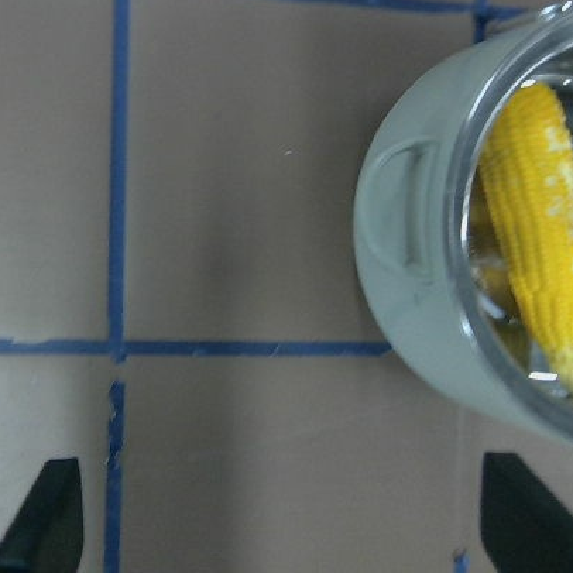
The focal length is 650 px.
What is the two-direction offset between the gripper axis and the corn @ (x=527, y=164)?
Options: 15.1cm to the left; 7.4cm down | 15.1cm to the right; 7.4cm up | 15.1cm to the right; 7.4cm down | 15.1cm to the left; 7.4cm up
15.1cm to the right; 7.4cm up

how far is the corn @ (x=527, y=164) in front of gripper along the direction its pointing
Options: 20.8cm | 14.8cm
20.8cm

